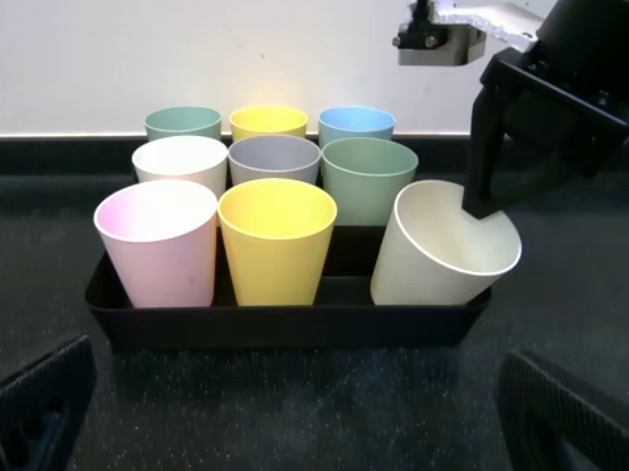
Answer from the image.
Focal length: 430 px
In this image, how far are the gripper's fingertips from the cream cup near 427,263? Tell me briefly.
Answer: Close to 17.3 cm.
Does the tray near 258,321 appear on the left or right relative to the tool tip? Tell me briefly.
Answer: Looks like left.
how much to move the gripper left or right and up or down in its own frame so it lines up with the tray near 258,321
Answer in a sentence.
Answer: It's 1.9 cm to the left and 9.2 cm down.
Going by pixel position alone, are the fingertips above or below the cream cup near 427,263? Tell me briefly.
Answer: The fingertips appear below the cream cup near 427,263 in the image.
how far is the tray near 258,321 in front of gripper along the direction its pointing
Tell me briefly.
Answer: 14.3 cm in the pointing direction.
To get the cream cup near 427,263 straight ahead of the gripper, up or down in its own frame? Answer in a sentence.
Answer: It's down in the gripper's frame.
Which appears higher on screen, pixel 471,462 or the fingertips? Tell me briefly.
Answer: The fingertips are higher in the shot.
